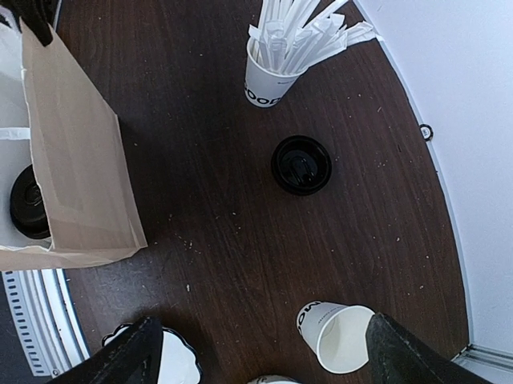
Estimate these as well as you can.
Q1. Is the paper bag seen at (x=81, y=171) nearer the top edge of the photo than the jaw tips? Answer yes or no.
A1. Yes.

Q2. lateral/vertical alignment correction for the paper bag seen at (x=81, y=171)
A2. Left 14.6 cm, up 2.6 cm.

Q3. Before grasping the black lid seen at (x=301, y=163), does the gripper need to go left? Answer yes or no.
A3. No.

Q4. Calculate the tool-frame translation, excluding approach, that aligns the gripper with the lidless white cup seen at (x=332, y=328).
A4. Right 7.9 cm, down 16.7 cm.

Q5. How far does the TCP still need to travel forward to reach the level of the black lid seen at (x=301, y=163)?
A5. 32.6 cm.

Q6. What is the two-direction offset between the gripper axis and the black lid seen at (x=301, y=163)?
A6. Right 5.9 cm, down 3.9 cm.

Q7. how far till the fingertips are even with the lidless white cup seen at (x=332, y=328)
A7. 12.6 cm.

